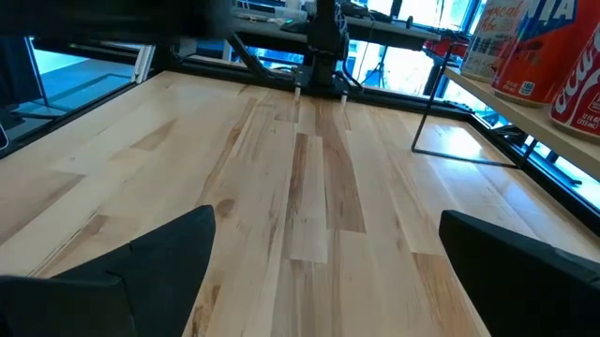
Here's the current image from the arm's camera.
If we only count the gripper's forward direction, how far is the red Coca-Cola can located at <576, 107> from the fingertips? about 14.6 centimeters
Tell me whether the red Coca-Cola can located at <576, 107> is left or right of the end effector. right
